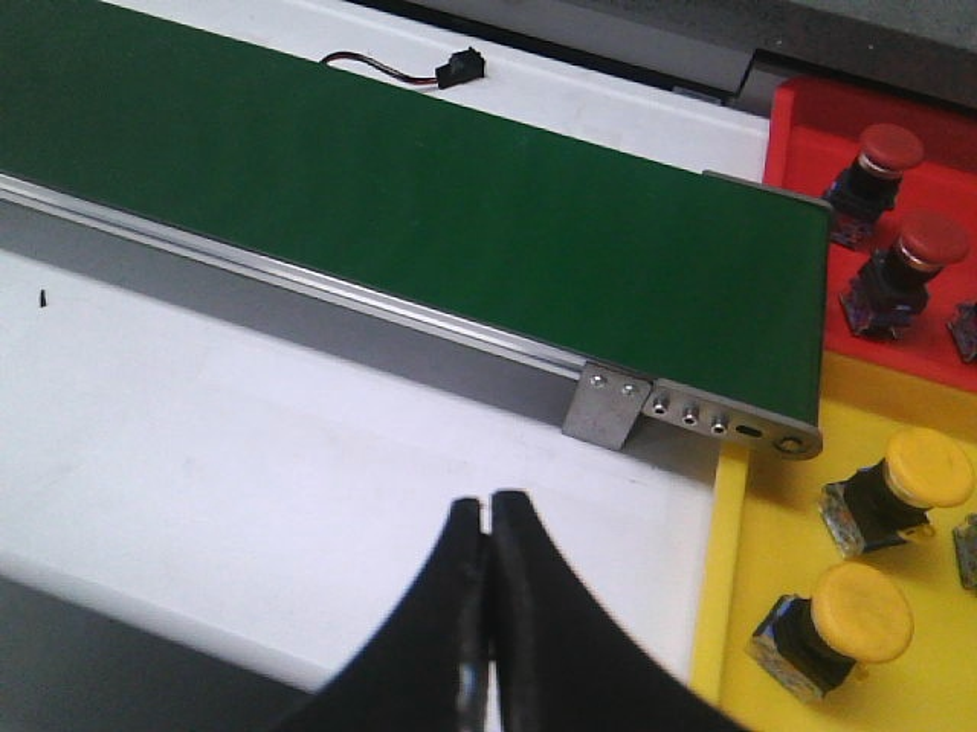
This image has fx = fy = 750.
(1) Should someone behind the camera, looking the same way, grab the red button at <890, 145> with their left or right hand to avoid reaching across their body?
Solution: right
(2) To find the yellow button at <860, 610> in a copy of this photo rotated 180 degrees, should you look on the left or right?
Solution: left
(3) Is it true that the part of the yellow tray at <771, 545> is anywhere but the right half of the image?
Solution: no
